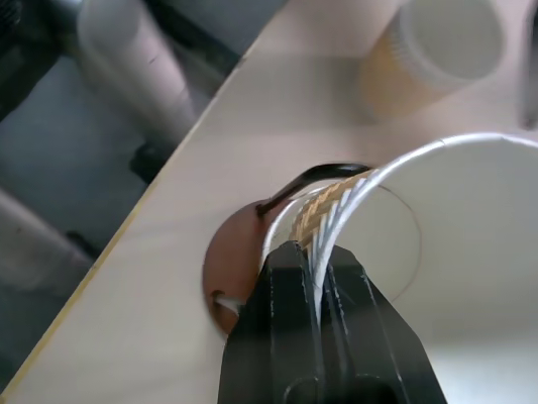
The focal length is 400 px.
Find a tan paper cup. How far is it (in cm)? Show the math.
Pixel: (402, 70)
Edge pixels: (403, 3), (447, 93)
Size in pixels = √((447 - 403)² + (93 - 3)²) = 100 px
True size ≈ 6.1 cm
Depth = focal length × true size / size in pixels = 400 × 6.1 / 100 = 24.4 cm
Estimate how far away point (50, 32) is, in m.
0.348
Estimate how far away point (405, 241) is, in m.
0.152
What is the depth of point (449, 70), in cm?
24.0
